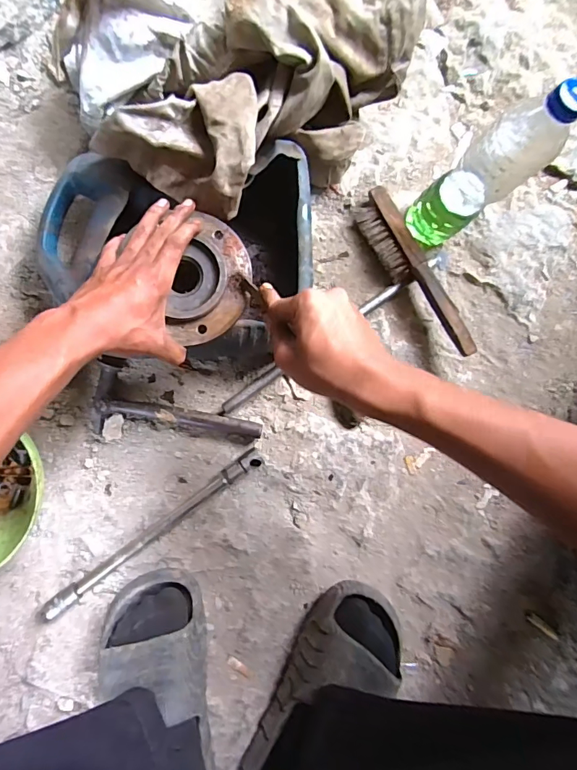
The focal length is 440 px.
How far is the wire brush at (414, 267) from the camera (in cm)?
55.4
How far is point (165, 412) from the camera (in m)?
0.523
